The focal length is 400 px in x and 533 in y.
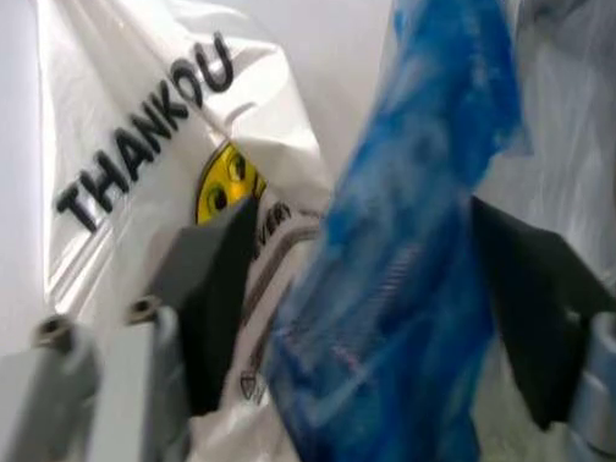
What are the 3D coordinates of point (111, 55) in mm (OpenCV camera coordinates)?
(-167, -113, 343)

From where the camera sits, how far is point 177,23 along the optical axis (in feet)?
1.06

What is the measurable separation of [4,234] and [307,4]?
353mm

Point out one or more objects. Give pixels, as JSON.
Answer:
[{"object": "blue handle strip", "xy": [414, 207]}]

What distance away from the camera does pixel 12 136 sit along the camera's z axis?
316 mm

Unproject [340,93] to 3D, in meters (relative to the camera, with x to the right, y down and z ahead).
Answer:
(0.043, -0.132, 0.502)

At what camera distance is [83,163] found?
1.074 ft

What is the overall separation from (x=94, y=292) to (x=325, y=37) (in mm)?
336

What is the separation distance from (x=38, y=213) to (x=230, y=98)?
0.17 meters

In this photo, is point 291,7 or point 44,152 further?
point 291,7

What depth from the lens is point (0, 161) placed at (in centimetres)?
31.2

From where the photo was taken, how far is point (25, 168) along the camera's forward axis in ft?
1.05

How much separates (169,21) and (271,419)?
302 millimetres

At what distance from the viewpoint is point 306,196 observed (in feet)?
1.13

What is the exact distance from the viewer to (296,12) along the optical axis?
0.47 meters

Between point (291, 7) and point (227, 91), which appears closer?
point (227, 91)

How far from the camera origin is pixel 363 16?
529 mm
